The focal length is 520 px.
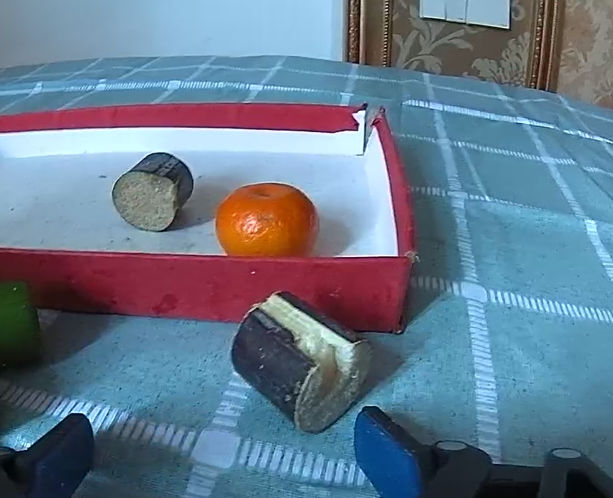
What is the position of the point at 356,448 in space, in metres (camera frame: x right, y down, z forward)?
(0.016, 0.057, 0.145)

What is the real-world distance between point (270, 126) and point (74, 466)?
0.28 m

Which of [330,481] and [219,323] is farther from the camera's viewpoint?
[219,323]

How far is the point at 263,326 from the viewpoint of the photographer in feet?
0.54

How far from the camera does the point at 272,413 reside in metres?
0.17

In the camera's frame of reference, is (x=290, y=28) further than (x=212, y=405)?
Yes

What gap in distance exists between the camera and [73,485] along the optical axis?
0.11 metres

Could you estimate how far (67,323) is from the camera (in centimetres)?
19.9

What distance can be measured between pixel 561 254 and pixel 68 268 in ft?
0.81

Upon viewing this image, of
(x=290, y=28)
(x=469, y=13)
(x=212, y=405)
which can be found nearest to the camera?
(x=212, y=405)

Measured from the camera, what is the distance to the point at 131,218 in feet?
0.86

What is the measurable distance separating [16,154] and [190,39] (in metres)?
0.62

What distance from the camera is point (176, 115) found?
350 millimetres

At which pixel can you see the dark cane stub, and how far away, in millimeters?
(300, 359), 154 millimeters

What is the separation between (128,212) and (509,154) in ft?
0.98

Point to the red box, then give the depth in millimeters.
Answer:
(103, 277), 191 millimeters

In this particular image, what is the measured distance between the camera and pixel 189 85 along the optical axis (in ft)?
1.72

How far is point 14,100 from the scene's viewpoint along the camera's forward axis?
51.9 cm

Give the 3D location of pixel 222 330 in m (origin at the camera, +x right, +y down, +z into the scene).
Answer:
(-0.033, 0.032, 0.203)
